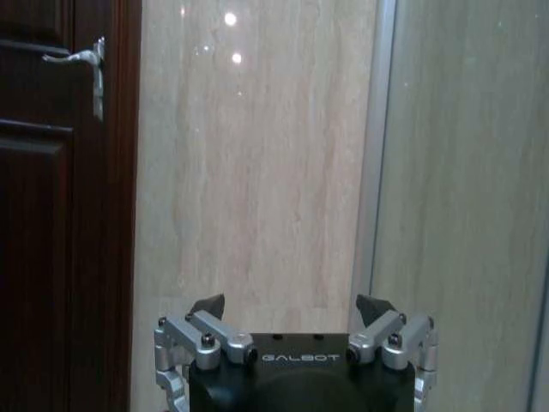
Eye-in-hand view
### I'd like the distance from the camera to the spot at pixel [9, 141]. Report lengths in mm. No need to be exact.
about 643 mm

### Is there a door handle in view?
Yes, a silver one.

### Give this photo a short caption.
Gripper before a polished beige wall

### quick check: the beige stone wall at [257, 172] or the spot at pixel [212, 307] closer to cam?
the spot at pixel [212, 307]

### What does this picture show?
A black and silver robot gripper faces a shiny beige wall, with a dark wooden door on the left and a greyish vertical strip on the right.

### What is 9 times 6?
Nine times six is 54.

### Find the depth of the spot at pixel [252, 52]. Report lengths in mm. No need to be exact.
about 600 mm

